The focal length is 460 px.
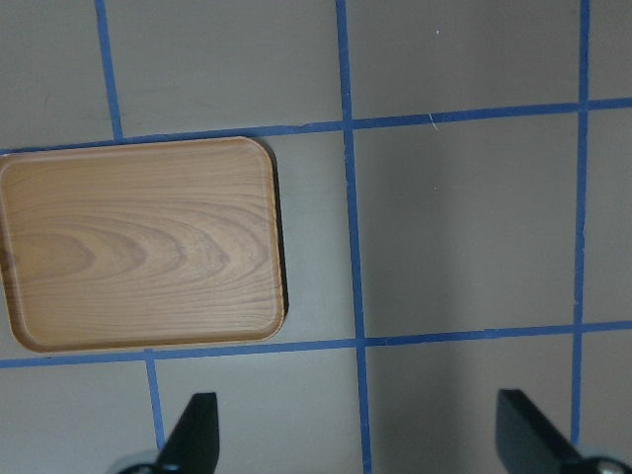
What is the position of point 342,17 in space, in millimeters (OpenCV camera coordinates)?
(22, -217, 454)

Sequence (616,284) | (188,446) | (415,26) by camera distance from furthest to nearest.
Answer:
(616,284) > (415,26) > (188,446)

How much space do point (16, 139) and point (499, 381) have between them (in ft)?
1.93

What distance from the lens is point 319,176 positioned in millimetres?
480

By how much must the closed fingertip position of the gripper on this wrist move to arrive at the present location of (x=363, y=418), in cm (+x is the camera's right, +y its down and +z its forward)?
(3.8, 15.1, 36.6)

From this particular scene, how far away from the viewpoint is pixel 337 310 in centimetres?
50.4

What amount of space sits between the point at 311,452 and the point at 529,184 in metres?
0.39

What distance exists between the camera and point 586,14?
0.45m

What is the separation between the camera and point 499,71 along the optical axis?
0.46 metres

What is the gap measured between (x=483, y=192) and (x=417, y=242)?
3.40 inches

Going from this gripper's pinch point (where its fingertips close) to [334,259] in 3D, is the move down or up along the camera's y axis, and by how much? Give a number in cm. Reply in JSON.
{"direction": "up", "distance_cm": 3.3}

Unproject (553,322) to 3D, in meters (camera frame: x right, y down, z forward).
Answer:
(0.257, 0.095, 0.502)

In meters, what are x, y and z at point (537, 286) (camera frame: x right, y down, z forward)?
(0.236, 0.055, 0.496)

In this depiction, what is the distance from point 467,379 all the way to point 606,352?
0.16m

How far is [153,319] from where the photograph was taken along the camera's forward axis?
50.9cm

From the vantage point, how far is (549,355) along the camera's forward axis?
0.51m

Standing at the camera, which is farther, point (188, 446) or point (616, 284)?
point (616, 284)

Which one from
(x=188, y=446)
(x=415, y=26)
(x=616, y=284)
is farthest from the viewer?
(x=616, y=284)

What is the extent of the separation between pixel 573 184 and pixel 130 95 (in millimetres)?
468

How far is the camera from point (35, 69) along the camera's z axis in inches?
18.39

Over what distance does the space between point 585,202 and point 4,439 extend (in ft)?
2.34

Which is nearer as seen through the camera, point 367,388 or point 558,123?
point 558,123

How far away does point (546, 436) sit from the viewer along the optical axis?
0.12 metres

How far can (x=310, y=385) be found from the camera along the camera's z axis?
0.52 meters

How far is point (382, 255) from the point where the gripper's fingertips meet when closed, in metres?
0.34

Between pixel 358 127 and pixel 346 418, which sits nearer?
pixel 358 127

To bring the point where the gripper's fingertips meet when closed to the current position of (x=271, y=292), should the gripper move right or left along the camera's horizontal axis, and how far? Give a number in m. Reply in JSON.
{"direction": "left", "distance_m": 0.066}
